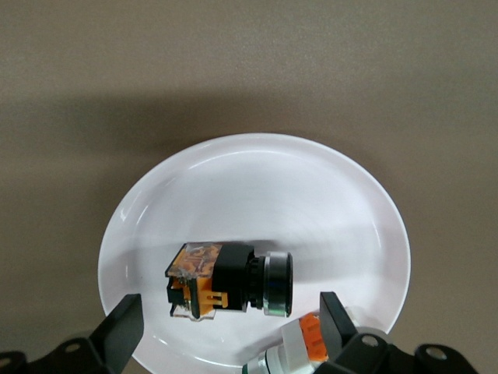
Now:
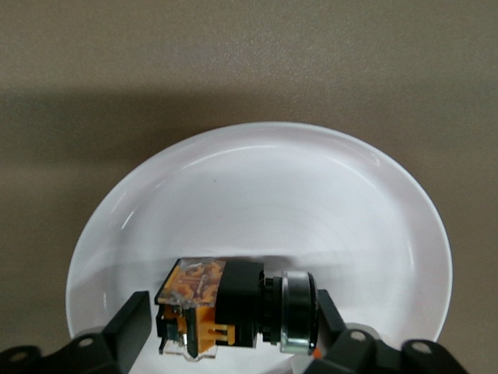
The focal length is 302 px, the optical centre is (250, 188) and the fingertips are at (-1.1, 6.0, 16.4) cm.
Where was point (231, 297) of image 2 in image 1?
[224, 271]
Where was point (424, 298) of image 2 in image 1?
[390, 274]
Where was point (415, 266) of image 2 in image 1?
[383, 249]
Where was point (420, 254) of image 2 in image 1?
[386, 239]
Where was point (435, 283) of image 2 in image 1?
[398, 262]
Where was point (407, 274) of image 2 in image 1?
[375, 255]
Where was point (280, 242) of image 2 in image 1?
[267, 229]
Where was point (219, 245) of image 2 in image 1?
[217, 232]
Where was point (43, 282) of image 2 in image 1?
[79, 262]
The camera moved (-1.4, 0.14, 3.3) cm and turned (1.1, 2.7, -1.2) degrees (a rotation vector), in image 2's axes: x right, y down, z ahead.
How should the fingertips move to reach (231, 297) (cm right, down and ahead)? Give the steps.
Match in image 1: (224, 271)
Lens distortion: small
Corrected for the turn = (224, 271) rotated by (-1.1, -2.7, 1.2) degrees = (208, 277)
Parallax in x = 208 − 231 = -23 px
Pixels from centre = 208 − 250 = -42 px
Depth = (focal length × move right − pixels from centre × move ahead) ÷ parallax = (302 × (-1.4) − (-42) × 3.3) ÷ (-23) = (-422.8 − (-138.6)) ÷ (-23) = -284.2 ÷ (-23) = 12.4 cm
Right of the camera = (x − centre x) × depth ÷ focal length = (231 − 250) × 12.4 ÷ 302 = -0.8 cm
Down from the camera = (y − centre y) × depth ÷ focal length = (297 − 188) × 12.4 ÷ 302 = 4.5 cm
Offset = (right, down, depth) − fingertips = (-0.8, 4.5, 12.4) − (-1.1, 6.0, 16.4) = (0.3, -1.5, -4.0) cm
Would the fingertips close on that exact spot? no
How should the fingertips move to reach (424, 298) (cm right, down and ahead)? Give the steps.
Match in image 1: (390, 274)
Lens distortion: small
Corrected for the turn = (390, 274) rotated by (-1.1, -2.7, 1.2) degrees = (372, 281)
Parallax in x = 372 − 424 = -52 px
Pixels from centre = 372 − 250 = 122 px
Depth = (focal length × move right − pixels from centre × move ahead) ÷ parallax = (302 × (-1.4) − 122 × 3.3) ÷ (-52) = (-422.8 − 402.6) ÷ (-52) = -825.4 ÷ (-52) = 15.9 cm
Right of the camera = (x − centre x) × depth ÷ focal length = (424 − 250) × 15.9 ÷ 302 = 9.2 cm
Down from the camera = (y − centre y) × depth ÷ focal length = (298 − 188) × 15.9 ÷ 302 = 5.8 cm
Offset = (right, down, depth) − fingertips = (9.2, 5.8, 15.9) − (-1.1, 6.0, 16.4) = (10.3, -0.2, -0.5) cm
Would the fingertips close on that exact spot? no
